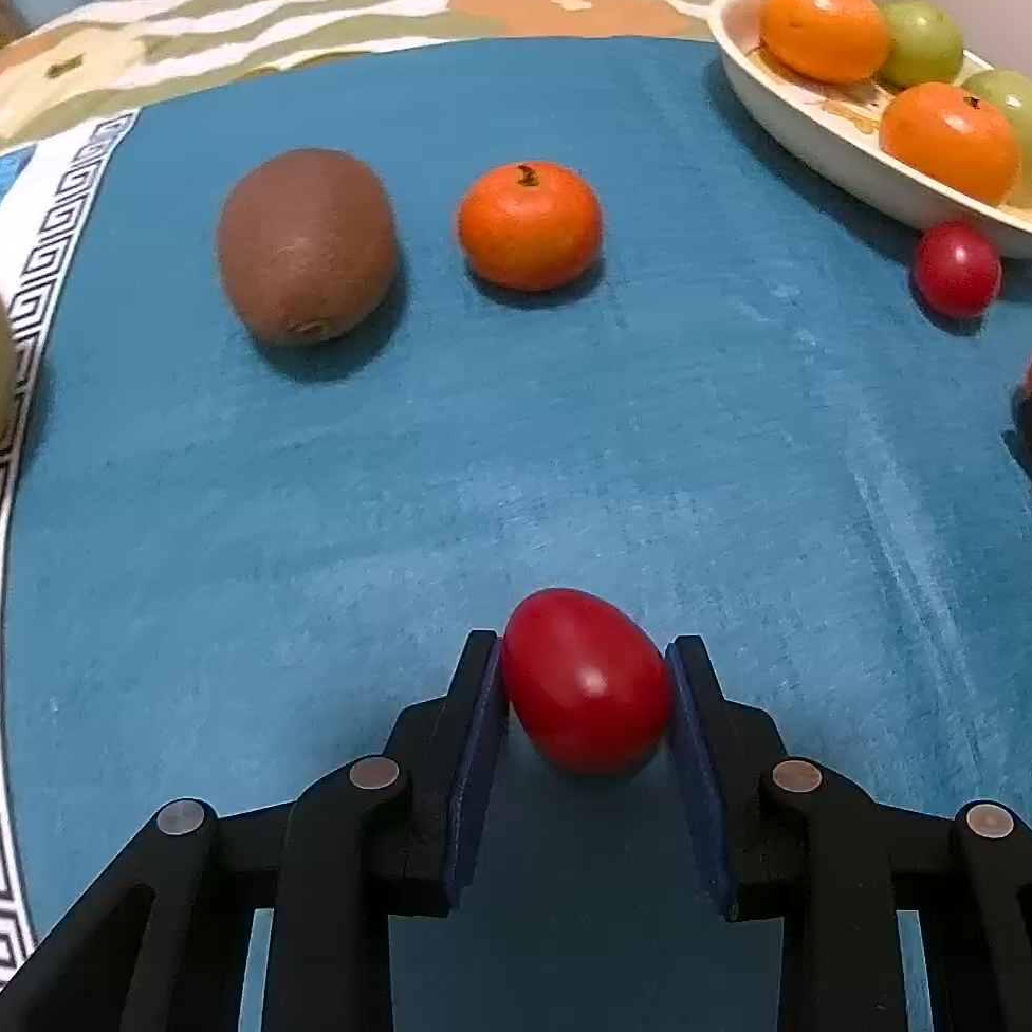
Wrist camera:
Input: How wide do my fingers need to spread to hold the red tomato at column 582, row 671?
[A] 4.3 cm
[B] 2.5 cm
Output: B
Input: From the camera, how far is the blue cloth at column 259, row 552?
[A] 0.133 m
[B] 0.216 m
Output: A
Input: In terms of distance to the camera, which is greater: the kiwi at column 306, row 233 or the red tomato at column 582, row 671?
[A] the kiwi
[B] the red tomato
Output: A
